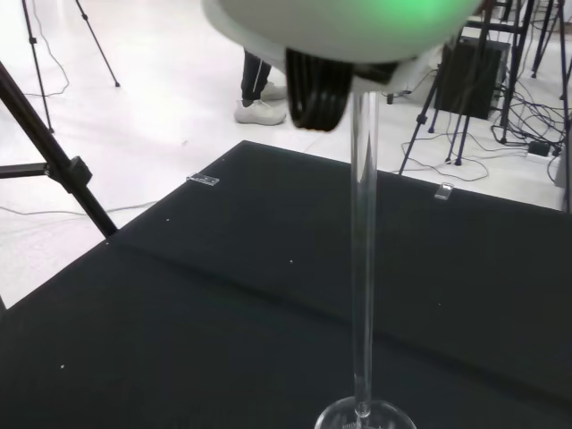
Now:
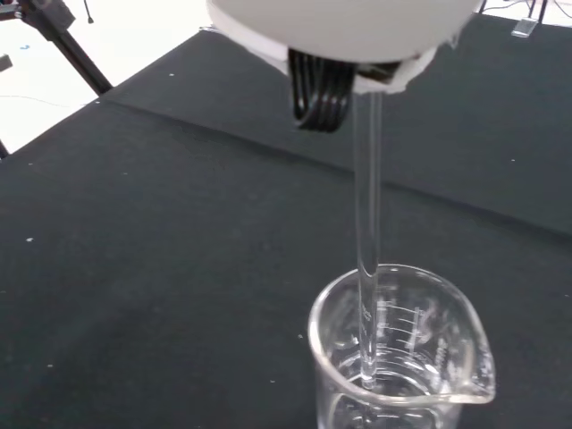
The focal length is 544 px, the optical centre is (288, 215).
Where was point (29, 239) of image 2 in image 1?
[60, 366]
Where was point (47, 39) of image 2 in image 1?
[68, 192]
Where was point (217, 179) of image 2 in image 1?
[212, 315]
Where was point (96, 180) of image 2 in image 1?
[110, 315]
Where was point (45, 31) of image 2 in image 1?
[67, 186]
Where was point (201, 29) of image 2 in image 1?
[188, 178]
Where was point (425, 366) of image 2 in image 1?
out of view
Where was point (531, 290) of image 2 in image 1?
[453, 411]
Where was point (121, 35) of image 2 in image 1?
[80, 146]
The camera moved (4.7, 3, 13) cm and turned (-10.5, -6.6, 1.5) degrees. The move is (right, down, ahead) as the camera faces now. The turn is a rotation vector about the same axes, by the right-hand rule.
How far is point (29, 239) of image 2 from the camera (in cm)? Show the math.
Match in image 1: (60, 366)
Lens distortion: small
Without the rotation = (60, 366) rotated by (10.5, 6.6, -1.5) degrees = (139, 264)
Shift in x = 139 - 29 = 110 px
Pixels from centre = 139 - 288 = -149 px
Depth = (focal length * move right - pixels from centre * move ahead) / shift = (544 * 4.7 - (-149) * 13) / 110 = (2556.8 - (-1937)) / 110 = 4493.8 / 110 = 40.9 cm
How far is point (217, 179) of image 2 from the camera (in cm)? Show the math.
Match in image 1: (212, 315)
Lens distortion: small
Without the rotation = (212, 315) rotated by (10.5, 6.6, -1.5) degrees = (277, 215)
Shift in x = 277 - 217 = 60 px
Pixels from centre = 277 - 288 = -11 px
Depth = (focal length * move right - pixels from centre * move ahead) / shift = (544 * 4.7 - (-11) * 13) / 60 = (2556.8 - (-143)) / 60 = 2699.8 / 60 = 45.0 cm
